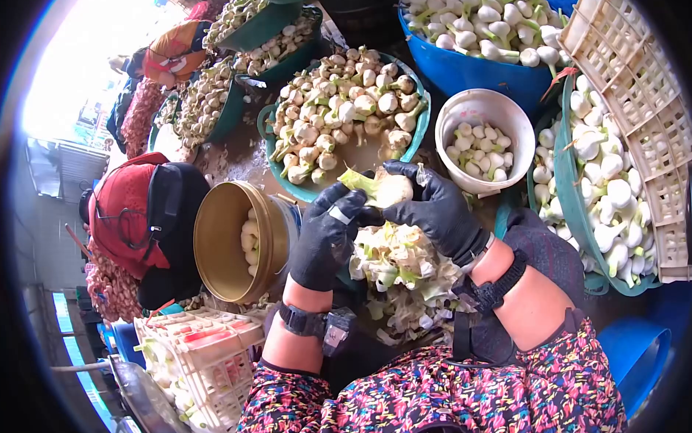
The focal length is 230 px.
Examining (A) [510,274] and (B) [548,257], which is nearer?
(A) [510,274]

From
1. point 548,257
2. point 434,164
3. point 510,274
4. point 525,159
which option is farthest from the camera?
point 434,164

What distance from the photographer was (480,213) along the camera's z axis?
628 mm

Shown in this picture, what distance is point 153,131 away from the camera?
1140mm

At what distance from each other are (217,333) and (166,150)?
106.8 cm

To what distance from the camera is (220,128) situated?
1084 mm

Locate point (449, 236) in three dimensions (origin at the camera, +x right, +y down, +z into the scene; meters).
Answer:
(0.107, 0.021, 0.218)

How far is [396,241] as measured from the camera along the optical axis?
1.798ft

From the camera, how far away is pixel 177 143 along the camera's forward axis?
3.135ft

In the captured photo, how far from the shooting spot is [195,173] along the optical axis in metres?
0.713

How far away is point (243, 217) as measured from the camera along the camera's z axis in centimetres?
67.3

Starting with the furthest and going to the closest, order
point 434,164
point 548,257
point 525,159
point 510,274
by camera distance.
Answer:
point 434,164, point 525,159, point 548,257, point 510,274

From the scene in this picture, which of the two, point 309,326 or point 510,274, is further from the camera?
point 309,326

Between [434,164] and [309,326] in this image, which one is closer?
[309,326]

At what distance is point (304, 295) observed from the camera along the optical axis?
0.881 feet

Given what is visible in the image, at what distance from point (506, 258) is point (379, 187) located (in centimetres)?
17.2

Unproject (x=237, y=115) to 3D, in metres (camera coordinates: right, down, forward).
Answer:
(-0.581, -0.529, 1.020)

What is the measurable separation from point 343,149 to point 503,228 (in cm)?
52.2

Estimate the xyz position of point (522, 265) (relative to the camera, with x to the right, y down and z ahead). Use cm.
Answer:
(19.8, 5.6, 19.4)

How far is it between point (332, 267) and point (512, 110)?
0.559 m

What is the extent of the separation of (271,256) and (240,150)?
767mm

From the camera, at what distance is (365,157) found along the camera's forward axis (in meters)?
0.654

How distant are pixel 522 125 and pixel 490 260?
0.463 m
